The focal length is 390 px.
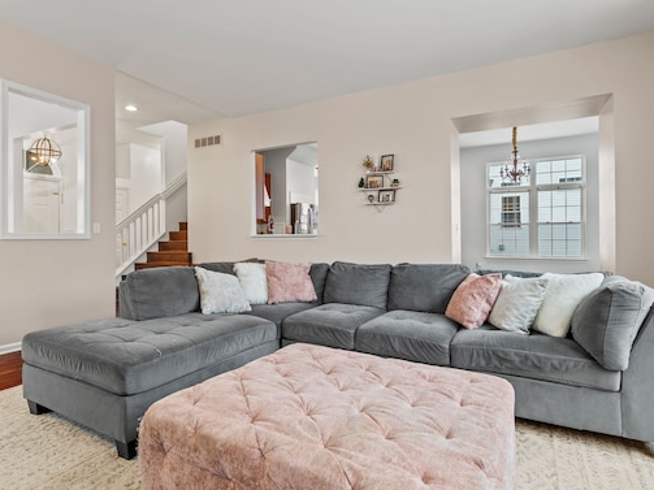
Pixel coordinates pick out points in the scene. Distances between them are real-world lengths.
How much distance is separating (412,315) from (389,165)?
2.32 meters

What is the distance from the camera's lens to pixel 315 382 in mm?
1644

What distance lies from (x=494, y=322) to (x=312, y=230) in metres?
5.75

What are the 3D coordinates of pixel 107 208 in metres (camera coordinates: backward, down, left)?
(-4.20, -0.40, 2.41)

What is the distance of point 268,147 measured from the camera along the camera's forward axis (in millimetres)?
5659

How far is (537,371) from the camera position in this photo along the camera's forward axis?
2096 millimetres

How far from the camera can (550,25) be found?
3.49 metres

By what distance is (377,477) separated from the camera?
100 cm

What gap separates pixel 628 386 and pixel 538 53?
11.3 ft

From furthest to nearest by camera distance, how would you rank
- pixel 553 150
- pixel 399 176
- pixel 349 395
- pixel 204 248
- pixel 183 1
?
pixel 553 150, pixel 204 248, pixel 399 176, pixel 183 1, pixel 349 395

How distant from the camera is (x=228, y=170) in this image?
5.91m

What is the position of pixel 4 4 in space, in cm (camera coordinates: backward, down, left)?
(-308, -197, 264)

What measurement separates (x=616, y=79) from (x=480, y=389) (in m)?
3.72

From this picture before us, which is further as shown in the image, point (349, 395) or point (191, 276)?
point (191, 276)

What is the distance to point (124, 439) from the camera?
5.89 ft

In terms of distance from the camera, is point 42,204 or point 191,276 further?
point 42,204

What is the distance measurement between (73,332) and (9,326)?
1.85 meters

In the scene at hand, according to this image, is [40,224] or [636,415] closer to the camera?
[636,415]

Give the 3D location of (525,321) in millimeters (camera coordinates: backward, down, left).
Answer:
(-2408, 465, -1204)

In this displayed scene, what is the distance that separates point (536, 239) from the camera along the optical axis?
7.40 metres

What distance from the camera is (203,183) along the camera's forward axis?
20.0 feet

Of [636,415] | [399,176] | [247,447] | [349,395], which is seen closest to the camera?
[247,447]

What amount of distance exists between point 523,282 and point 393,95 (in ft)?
10.1
